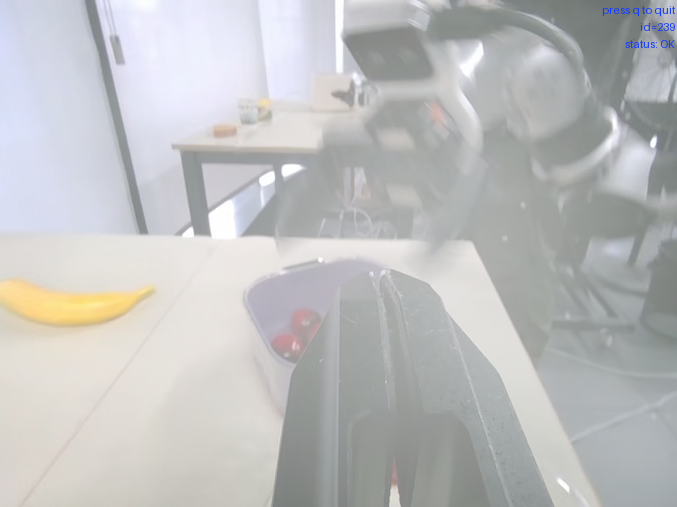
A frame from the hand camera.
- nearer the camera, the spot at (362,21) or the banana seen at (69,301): the spot at (362,21)
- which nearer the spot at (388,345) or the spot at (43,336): the spot at (388,345)
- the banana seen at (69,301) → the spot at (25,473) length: 8in
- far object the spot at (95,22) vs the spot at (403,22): the spot at (95,22)
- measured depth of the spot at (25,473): 12in
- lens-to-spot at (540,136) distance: 12in
